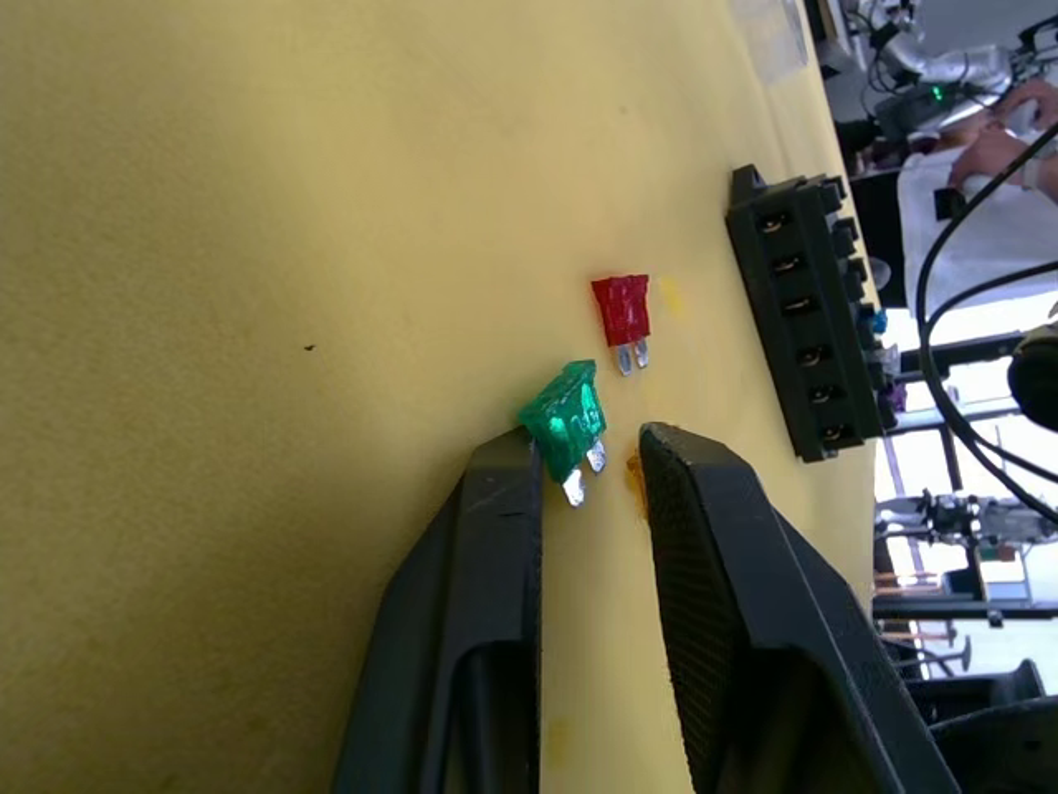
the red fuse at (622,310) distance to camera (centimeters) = 13.3
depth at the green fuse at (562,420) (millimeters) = 100
